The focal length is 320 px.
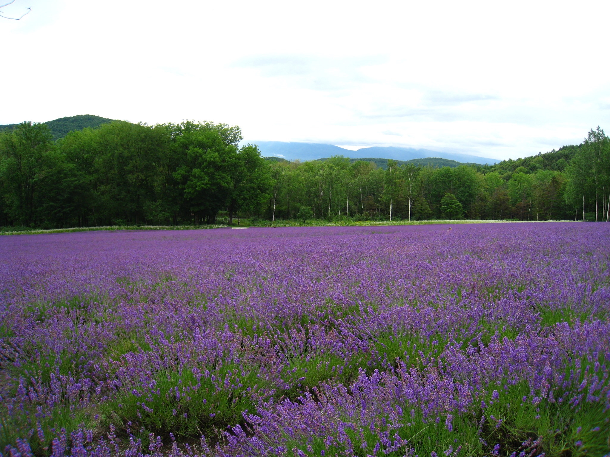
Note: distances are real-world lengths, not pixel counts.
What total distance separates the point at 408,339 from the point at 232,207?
36180 millimetres

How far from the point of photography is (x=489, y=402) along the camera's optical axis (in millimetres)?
1264

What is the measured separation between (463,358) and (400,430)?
58cm

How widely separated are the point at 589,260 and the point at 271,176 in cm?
4143

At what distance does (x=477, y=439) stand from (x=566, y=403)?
1.38 ft

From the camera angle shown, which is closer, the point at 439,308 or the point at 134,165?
the point at 439,308

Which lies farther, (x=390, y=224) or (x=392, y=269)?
(x=390, y=224)

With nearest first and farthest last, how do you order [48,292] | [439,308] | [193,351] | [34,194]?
1. [193,351]
2. [439,308]
3. [48,292]
4. [34,194]

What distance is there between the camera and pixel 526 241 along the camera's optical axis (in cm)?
696

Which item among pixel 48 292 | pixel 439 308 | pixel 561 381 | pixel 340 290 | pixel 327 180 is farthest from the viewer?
pixel 327 180

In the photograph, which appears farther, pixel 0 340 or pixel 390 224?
pixel 390 224

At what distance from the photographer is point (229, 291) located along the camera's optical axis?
11.9 ft

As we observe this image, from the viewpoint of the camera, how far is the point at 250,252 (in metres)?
7.22

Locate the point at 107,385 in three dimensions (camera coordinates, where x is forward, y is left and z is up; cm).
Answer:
(201, 126, -100)

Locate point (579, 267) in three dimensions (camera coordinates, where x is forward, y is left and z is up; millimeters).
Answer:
(3510, -3061, -432)

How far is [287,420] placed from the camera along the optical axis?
1.34m

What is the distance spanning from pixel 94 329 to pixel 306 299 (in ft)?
5.94

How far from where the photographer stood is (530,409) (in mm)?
1209

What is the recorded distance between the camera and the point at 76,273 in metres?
5.02

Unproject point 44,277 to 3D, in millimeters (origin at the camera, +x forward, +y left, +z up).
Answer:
(4933, 4075, -761)

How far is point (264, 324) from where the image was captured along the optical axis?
8.77ft

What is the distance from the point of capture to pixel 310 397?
5.36 feet

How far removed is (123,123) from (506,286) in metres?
37.5
